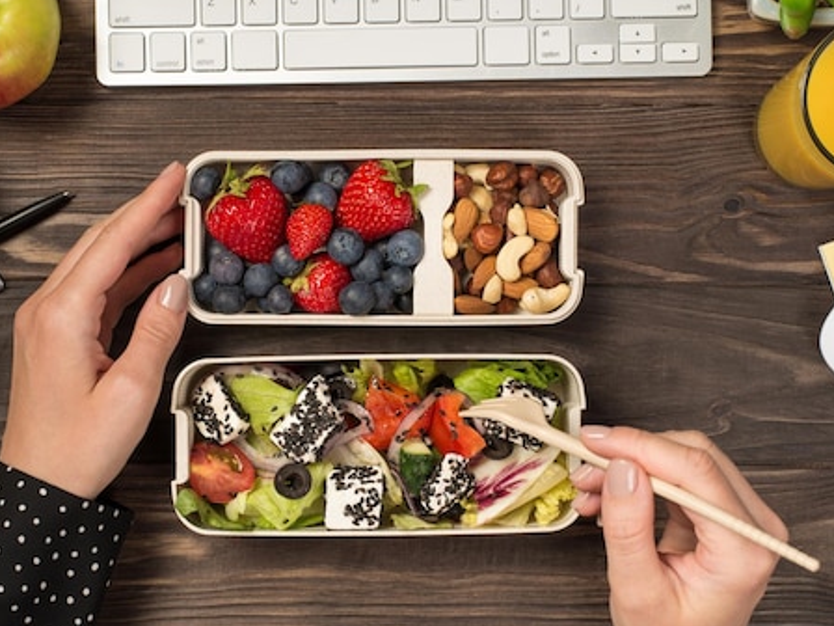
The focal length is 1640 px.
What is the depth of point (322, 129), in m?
0.791
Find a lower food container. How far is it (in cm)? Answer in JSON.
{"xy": [365, 451], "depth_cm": 76.6}
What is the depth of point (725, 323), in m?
0.796
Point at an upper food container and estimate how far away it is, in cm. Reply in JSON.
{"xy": [455, 228], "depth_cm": 75.2}
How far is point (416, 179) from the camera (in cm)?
75.3
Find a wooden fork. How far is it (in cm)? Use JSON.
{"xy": [676, 494], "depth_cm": 66.6}
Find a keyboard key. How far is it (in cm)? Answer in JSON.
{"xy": [380, 49], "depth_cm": 77.7}
